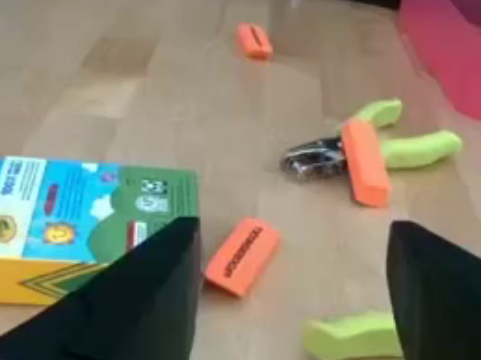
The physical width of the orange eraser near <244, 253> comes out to 23 millimeters.
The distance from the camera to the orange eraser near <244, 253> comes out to 300 millimeters.
